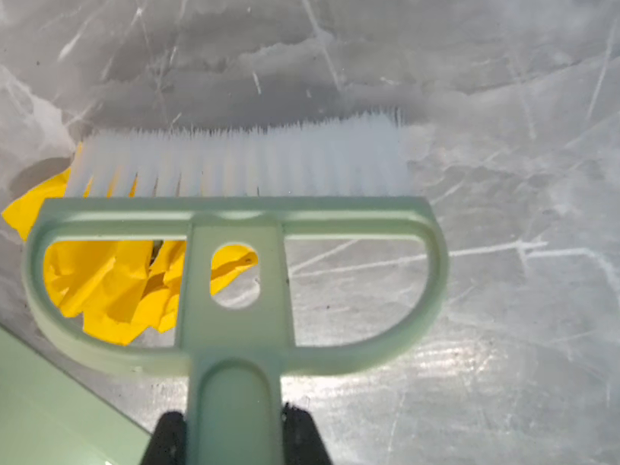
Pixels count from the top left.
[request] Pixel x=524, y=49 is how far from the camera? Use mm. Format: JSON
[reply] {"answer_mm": 169}
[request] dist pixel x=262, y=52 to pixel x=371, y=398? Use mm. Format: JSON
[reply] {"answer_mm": 124}
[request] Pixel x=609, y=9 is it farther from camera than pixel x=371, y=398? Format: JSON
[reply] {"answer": false}
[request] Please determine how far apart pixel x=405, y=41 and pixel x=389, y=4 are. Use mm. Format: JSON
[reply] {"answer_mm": 12}
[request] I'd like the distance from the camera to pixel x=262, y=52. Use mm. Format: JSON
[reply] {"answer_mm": 166}
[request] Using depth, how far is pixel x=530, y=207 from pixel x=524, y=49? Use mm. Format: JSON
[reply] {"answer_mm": 49}
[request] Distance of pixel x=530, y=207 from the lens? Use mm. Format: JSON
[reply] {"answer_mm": 185}
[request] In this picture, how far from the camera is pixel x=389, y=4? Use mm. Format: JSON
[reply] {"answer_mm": 164}
